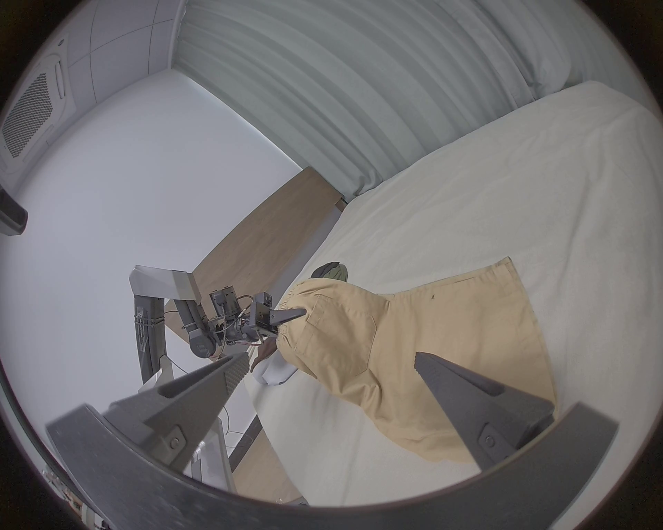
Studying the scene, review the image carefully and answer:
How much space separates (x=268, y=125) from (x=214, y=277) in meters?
1.225

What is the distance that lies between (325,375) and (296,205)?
1187 mm

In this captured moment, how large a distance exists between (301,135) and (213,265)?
1112 mm

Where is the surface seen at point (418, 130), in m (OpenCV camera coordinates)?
(0.519, -0.809, 0.848)

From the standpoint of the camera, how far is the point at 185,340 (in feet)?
2.400

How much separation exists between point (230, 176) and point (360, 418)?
144.2cm

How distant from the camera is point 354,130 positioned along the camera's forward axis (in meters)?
1.027

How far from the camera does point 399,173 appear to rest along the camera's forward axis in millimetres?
1075

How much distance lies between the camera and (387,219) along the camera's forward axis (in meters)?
0.693

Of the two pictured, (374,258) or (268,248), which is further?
(268,248)

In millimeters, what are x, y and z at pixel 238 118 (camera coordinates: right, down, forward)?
(-805, -1274, 1166)

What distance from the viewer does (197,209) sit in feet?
3.081

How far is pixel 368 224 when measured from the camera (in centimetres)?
81.3

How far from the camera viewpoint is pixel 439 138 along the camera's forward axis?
2.662ft

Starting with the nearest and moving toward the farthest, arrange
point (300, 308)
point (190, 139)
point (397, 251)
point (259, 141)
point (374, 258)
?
1. point (300, 308)
2. point (397, 251)
3. point (374, 258)
4. point (190, 139)
5. point (259, 141)

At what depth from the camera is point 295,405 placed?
35.5 cm

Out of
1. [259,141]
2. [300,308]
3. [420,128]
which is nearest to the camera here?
[300,308]

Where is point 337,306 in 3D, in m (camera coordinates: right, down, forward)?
(0.012, 0.077, 0.334)

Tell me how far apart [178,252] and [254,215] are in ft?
1.696

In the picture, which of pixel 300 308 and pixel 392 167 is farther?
pixel 392 167

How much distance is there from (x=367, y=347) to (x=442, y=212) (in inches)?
16.32

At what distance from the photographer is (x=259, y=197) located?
3.853 ft

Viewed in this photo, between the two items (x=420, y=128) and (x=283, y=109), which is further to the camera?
(x=283, y=109)
